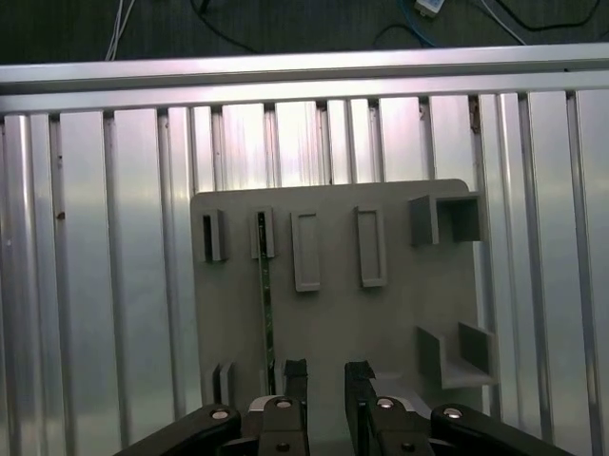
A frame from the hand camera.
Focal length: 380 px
- What's the depth of the spot at pixel x=347, y=149 in this frame?
1: 21 inches
2: 6 inches
3: 39 inches
4: 11 inches
- 4: 11 inches
- Give the depth of the spot at pixel x=328, y=72 relative to the camera.
1: 11 inches
2: 4 inches
3: 8 inches
4: 5 inches
- 1: 11 inches
- dist the spot at pixel x=561, y=178 to the spot at pixel x=328, y=72?
1: 8 inches
2: 13 inches
- 1: 8 inches
- Depth reading at the spot at pixel x=561, y=178?
1: 6 inches
2: 3 inches
3: 11 inches
- 3: 11 inches
- Work out which of the spot at pixel x=412, y=189 and the spot at pixel x=377, y=41 is closer to the camera.
1: the spot at pixel x=412, y=189
2: the spot at pixel x=377, y=41
- 1: the spot at pixel x=412, y=189
- How far into the scene is the spot at pixel x=429, y=144, counting from the camera?
1: 7 inches
2: 11 inches
3: 4 inches
- 2: 11 inches
